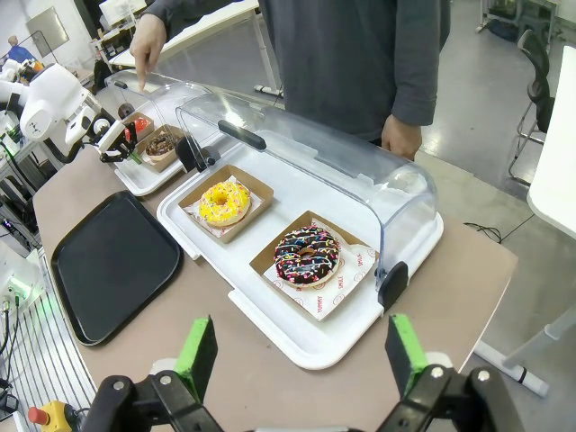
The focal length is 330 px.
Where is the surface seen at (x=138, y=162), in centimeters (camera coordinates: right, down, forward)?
(-36.7, -14.7, 72.8)

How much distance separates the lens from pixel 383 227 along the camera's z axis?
0.306 meters

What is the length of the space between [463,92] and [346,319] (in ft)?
7.589

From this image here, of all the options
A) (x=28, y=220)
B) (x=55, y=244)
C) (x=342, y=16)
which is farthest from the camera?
(x=28, y=220)

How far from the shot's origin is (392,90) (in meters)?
0.593

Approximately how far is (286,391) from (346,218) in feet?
0.917

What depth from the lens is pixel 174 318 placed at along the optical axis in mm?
473

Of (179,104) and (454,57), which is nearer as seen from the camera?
(179,104)

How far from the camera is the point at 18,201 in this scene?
189.2 centimetres

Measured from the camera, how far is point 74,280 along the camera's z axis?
57.6 centimetres

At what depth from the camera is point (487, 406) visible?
6.9cm

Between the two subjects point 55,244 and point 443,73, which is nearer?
point 55,244

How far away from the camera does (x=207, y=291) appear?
0.492 m

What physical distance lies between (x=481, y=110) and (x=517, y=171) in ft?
2.040

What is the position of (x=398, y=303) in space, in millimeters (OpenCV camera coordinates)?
(148, 110, 414)

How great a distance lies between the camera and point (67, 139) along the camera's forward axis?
58.6 centimetres

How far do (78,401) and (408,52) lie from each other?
3.166 feet

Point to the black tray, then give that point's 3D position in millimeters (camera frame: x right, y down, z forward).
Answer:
(112, 265), at (-347, 84, 574)
